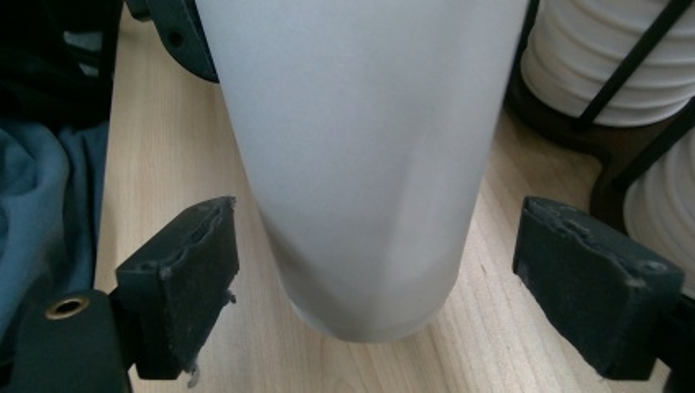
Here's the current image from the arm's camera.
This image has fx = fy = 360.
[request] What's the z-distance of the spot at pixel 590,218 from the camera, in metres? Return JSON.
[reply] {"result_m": 0.080}
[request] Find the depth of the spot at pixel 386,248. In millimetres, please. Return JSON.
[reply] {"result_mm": 97}
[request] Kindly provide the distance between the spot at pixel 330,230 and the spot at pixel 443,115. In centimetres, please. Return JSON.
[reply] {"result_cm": 4.1}
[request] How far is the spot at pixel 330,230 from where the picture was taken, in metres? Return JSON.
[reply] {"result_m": 0.095}
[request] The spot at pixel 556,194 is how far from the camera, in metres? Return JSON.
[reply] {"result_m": 0.188}
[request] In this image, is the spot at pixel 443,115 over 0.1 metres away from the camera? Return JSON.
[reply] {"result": false}
